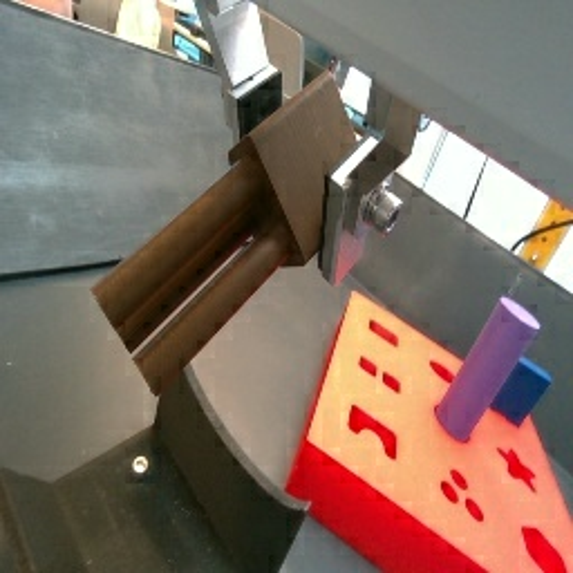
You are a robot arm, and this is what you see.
The distance separating the surface at (513,195) and the surface at (446,211) is roughly 1.987 meters.
The vector from the surface at (117,229) to the surface at (74,437) has a length of 0.195 meters.
Between the surface at (280,480) and the surface at (569,283), the one closer to the camera is the surface at (280,480).
Between the surface at (513,195) and the surface at (104,144), the greater distance from the camera belongs to the surface at (513,195).
The direct distance between the surface at (280,480) and the surface at (104,144) works out to 0.326 meters.
The depth of the surface at (446,211) is 0.530 meters.
Measured from the camera, the surface at (74,437) is 0.239 meters away.
